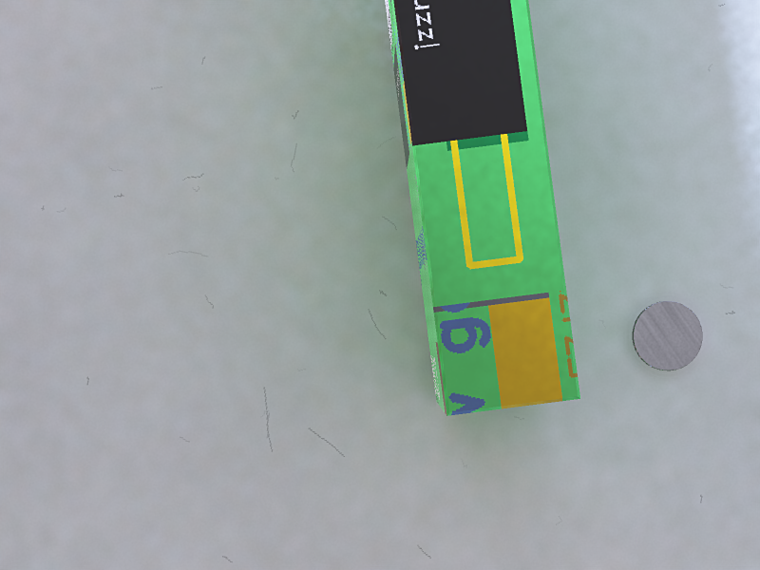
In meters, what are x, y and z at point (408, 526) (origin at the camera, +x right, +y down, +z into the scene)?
(0.009, 0.078, 0.516)

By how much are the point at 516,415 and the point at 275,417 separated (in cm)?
7.8

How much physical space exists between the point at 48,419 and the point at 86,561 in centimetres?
4.8

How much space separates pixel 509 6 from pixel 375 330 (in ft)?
0.417

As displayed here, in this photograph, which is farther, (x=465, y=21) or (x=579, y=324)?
(x=579, y=324)

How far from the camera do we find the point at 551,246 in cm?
43.5

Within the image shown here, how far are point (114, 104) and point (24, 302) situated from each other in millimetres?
71

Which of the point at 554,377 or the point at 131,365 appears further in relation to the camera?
the point at 131,365

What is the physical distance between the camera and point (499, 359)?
0.434 meters

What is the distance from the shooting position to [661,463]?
1.695 ft

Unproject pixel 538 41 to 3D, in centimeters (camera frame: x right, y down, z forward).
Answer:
(5.2, -8.0, 52.0)

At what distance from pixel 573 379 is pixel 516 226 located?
0.044 meters

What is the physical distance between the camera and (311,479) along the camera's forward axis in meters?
0.516

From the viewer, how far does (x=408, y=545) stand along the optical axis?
51.6cm

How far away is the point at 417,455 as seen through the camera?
0.517 meters

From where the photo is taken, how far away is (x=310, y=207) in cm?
51.9

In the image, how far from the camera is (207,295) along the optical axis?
20.39 inches

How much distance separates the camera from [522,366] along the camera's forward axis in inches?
17.10

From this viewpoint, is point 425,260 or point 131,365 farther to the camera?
point 131,365

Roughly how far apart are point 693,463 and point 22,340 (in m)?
0.221

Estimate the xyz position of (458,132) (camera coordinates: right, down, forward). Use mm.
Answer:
(21, -42, 436)
